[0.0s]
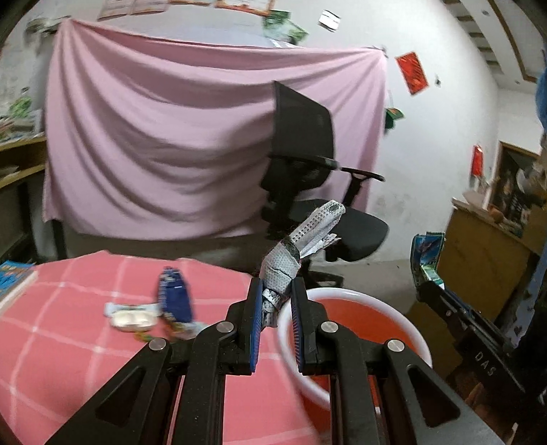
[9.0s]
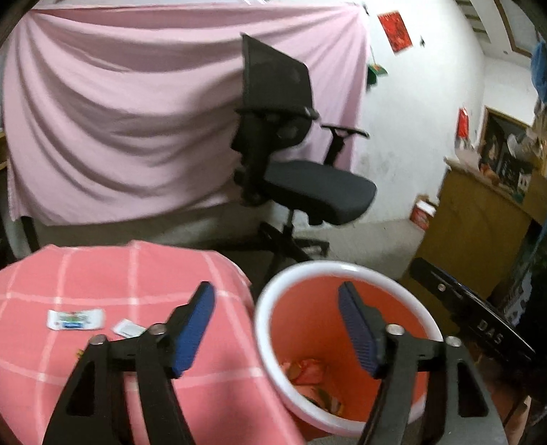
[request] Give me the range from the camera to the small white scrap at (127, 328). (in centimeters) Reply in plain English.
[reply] Around 15.9 cm.
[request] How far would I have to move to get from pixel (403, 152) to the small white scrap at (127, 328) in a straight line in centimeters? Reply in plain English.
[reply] The distance is about 192.2 cm.
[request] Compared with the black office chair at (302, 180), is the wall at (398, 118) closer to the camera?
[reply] no
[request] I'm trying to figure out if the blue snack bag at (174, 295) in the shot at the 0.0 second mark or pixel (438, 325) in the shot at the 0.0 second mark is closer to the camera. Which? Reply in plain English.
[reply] The blue snack bag at (174, 295) in the shot at the 0.0 second mark, it seems.
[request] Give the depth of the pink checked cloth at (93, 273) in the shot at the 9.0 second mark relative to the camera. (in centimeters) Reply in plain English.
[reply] It's roughly 19.5 cm from the lens.
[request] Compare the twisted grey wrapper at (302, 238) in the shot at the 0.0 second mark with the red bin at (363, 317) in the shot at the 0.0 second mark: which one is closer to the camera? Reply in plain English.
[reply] It's the twisted grey wrapper.
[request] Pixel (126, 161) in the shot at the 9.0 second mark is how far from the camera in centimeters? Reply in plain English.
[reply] Depth: 71.6 cm.
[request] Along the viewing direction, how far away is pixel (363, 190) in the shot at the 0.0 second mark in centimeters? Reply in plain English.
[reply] Somewhere near 121.3 cm.
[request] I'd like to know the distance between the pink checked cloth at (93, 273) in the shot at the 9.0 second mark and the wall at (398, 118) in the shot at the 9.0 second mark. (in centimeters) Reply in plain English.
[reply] About 179.1 cm.
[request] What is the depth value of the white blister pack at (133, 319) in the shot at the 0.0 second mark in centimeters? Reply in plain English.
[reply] It's roughly 20.6 cm from the lens.
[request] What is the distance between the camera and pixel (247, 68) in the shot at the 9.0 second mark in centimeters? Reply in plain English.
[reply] 56.0 cm or so.
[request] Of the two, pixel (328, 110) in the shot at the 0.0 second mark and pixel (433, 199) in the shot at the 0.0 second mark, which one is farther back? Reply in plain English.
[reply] Pixel (433, 199) in the shot at the 0.0 second mark is more distant.
